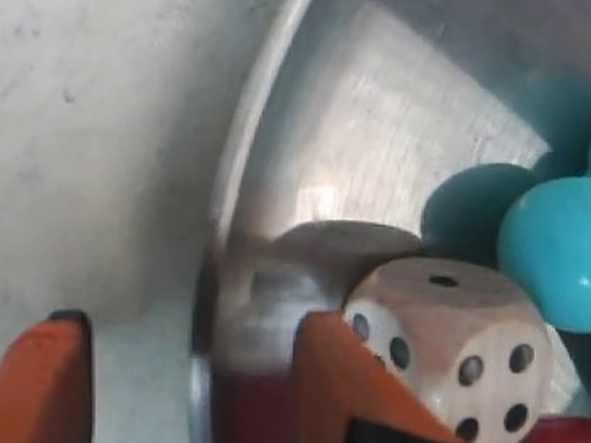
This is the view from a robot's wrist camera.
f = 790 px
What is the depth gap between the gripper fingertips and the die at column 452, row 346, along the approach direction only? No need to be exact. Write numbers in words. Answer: one centimetre
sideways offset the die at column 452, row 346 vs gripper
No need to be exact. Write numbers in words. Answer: right by four centimetres
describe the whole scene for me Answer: A shiny metal bowl or dish with a curved rim sits on a pale, speckled surface. Inside it are a wooden die with dark pips, a round turquoise object and something red at the bottom edge. The orange tips of the gripper reach in from the bottom of the frame, one on each side of the rim.
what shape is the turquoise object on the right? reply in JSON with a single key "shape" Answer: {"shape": "round"}
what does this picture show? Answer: A close-up of a gripper with orange fingertips at the rim of a metal dish that holds a wooden die and a glossy turquoise ball-like object.
